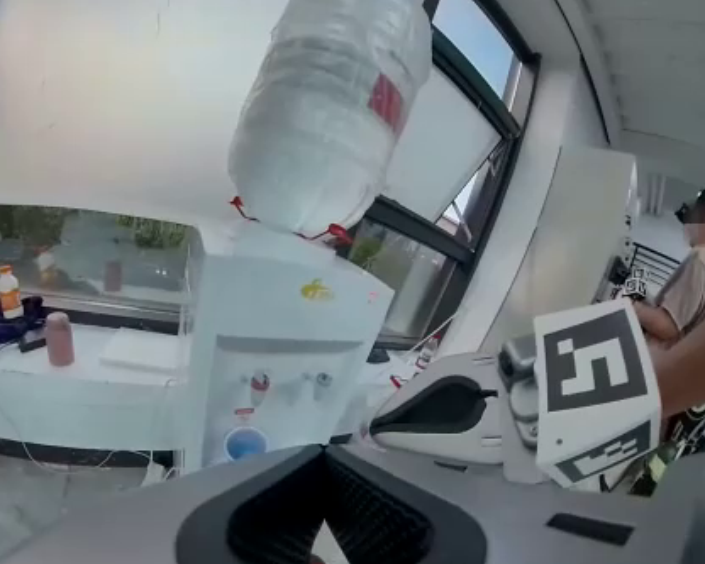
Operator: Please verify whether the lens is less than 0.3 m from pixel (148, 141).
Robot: Nope.
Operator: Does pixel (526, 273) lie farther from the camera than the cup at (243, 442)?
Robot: Yep.
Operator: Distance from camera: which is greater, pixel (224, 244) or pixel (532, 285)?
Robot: Pixel (532, 285) is the more distant one.
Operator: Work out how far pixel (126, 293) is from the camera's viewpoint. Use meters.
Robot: That's 0.733 m.
